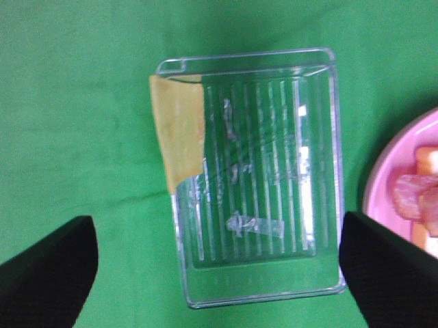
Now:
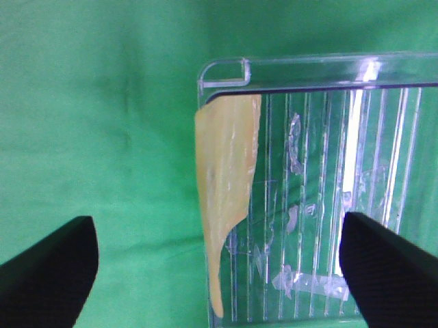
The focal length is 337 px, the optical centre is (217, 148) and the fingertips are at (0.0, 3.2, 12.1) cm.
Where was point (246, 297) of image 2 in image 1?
[209, 238]
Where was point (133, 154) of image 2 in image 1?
[122, 131]
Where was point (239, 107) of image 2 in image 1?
[186, 91]
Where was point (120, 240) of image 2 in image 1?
[114, 195]
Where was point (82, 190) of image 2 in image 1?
[88, 158]
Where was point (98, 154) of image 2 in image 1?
[99, 132]
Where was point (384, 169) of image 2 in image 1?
[293, 136]
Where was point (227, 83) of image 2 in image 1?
[173, 71]
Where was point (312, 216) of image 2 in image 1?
[248, 172]
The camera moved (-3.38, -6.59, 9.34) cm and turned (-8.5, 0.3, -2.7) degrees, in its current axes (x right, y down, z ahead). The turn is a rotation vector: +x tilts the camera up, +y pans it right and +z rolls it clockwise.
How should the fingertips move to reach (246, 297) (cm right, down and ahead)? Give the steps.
Match in image 1: (209, 238)
Lens distortion: small
Corrected for the turn = (209, 238) rotated by (8.5, -0.3, 2.7) degrees = (205, 186)
Parallax in y = 186 - 297 = -111 px
Pixels from centre = 186 - 148 = 38 px
Depth = (focal length * move down - pixels from centre * move ahead) / parallax = (337 * (-6.59) - 38 * 9.34) / (-111) = (-2220.83 - 354.92) / (-111) = -2575.75 / (-111) = 23.2 cm
Right of the camera = (x - centre x) * depth / focal length = (246 - 217) * 23.2 / 337 = 2.0 cm
Down from the camera = (y - centre y) * depth / focal length = (297 - 148) * 23.2 / 337 = 10.3 cm
Offset = (right, down, depth) - fingertips = (2.0, 10.3, 23.2) - (0.0, 3.2, 12.1) = (2.0, 7.1, 11.1) cm
Between the fingers? no
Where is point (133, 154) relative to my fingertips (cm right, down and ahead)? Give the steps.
Match in image 1: (122, 131)
Lens distortion: small
Corrected for the turn = (122, 131) rotated by (8.5, -0.3, 2.7) degrees = (120, 75)
Parallax in y = 75 - 154 = -79 px
Pixels from centre = 75 - 148 = -73 px
Depth = (focal length * move down - pixels from centre * move ahead) / parallax = (337 * (-6.59) - (-73) * 9.34) / (-79) = (-2220.83 - (-681.82)) / (-79) = -1539.01 / (-79) = 19.5 cm
Right of the camera = (x - centre x) * depth / focal length = (133 - 217) * 19.5 / 337 = -4.9 cm
Down from the camera = (y - centre y) * depth / focal length = (154 - 148) * 19.5 / 337 = 0.3 cm
Offset = (right, down, depth) - fingertips = (-4.9, 0.3, 19.5) - (0.0, 3.2, 12.1) = (-4.9, -2.9, 7.4) cm
Between the fingers? no
